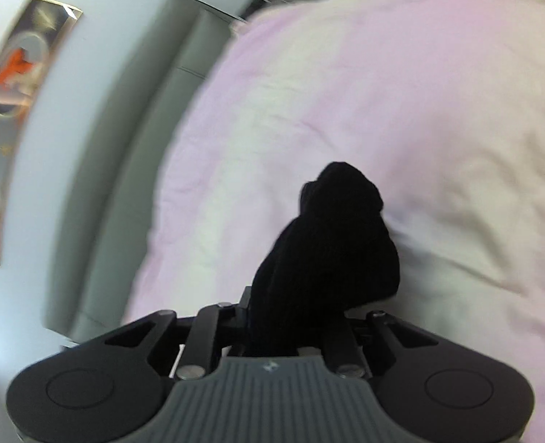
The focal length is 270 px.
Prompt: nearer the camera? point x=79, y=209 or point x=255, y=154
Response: Point x=255, y=154

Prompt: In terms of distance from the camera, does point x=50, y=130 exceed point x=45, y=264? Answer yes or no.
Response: No

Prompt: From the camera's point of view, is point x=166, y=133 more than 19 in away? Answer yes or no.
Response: Yes

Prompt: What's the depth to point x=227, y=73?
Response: About 26.2 in

